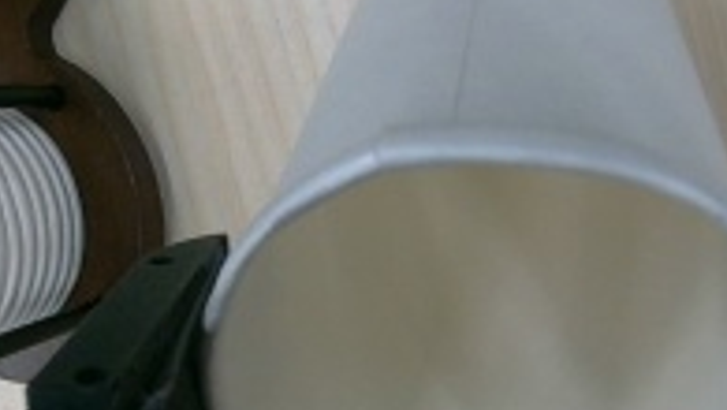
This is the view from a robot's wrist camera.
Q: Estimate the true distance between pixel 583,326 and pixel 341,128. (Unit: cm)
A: ~5.6 centimetres
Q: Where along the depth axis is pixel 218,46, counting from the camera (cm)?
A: ~23.6 centimetres
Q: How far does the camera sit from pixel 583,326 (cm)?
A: ~11.1 centimetres
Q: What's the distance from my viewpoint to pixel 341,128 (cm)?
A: ~7.3 centimetres
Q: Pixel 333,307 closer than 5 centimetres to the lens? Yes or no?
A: no
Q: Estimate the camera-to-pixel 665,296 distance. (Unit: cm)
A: ~9.9 centimetres
